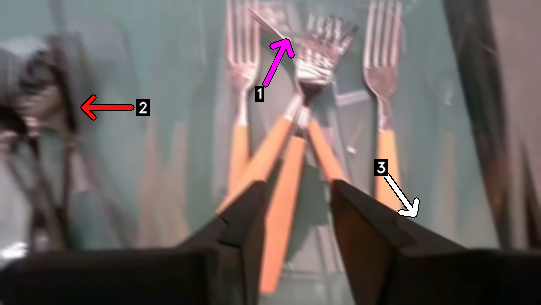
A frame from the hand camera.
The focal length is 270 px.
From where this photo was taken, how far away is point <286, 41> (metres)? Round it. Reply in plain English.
Close to 0.22 m.
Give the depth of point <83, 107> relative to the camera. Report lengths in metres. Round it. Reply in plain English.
Depth: 0.22 m.
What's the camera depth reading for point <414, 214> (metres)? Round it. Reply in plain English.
Roughly 0.20 m.
